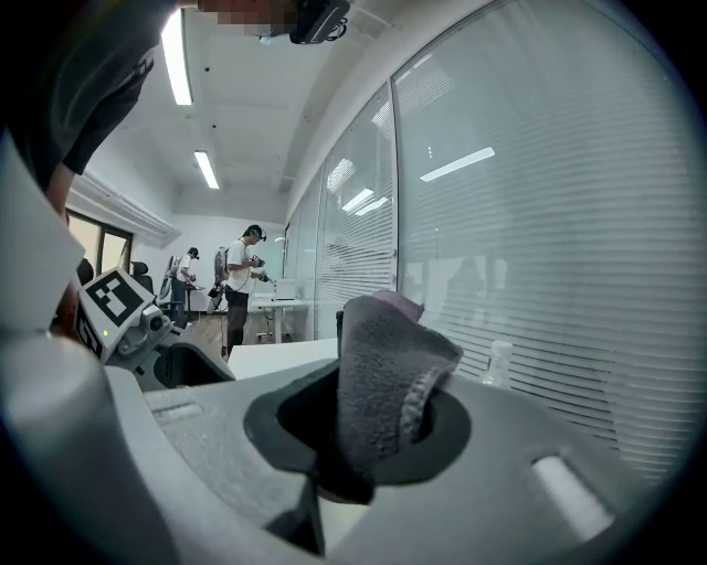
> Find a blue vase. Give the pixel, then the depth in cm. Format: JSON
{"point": null, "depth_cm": null}
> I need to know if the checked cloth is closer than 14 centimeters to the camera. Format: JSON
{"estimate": null}
